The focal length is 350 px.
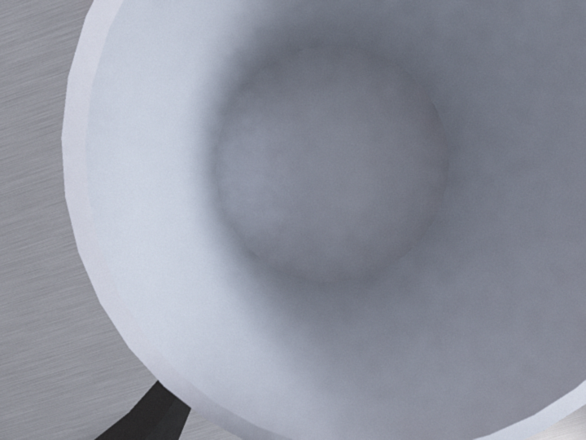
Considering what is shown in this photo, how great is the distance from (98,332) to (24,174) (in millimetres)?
63

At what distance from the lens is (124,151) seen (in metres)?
0.06

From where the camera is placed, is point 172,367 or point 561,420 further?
point 561,420

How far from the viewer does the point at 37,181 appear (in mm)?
124

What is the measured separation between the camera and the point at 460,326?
2.98 inches

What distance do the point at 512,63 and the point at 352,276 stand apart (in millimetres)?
78

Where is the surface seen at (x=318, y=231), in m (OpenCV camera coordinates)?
(0.009, 0.004, 0.123)

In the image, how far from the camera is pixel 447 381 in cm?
6.4

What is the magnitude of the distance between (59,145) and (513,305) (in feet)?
0.47

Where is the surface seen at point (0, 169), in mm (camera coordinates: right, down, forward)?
(-104, -18, 124)

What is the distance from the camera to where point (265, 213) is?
0.12 m

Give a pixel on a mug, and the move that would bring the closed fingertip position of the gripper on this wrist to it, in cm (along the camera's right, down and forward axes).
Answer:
(339,209), offset (1.6, -5.2, -0.2)

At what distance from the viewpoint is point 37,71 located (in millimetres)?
119

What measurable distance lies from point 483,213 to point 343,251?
4.7cm

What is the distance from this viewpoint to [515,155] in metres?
0.08

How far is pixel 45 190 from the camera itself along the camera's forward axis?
0.12 meters

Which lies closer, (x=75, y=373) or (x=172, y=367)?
(x=172, y=367)
